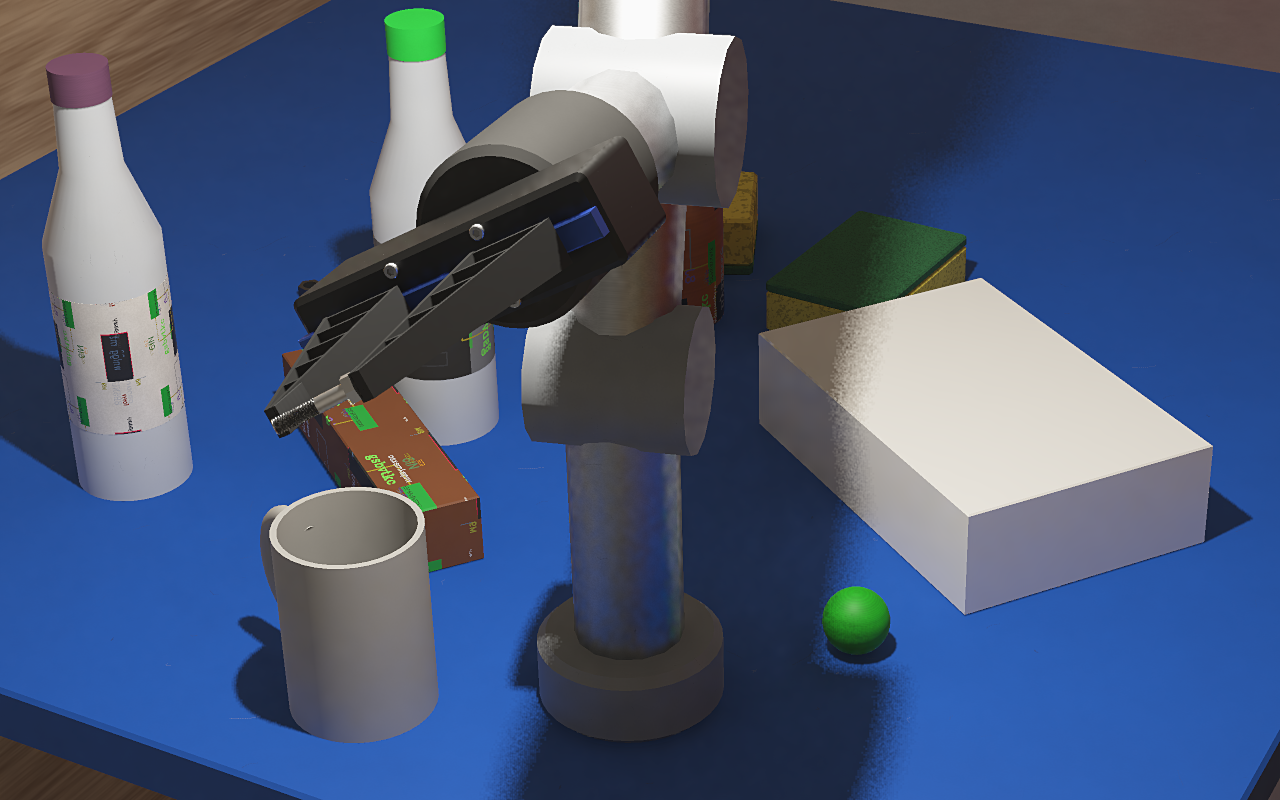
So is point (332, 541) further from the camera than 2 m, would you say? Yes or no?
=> no
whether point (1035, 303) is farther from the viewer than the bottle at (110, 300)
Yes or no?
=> yes
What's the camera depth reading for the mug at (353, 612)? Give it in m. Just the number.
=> 1.10
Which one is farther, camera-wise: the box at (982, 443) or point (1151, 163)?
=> point (1151, 163)
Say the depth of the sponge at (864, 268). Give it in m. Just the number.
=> 1.46
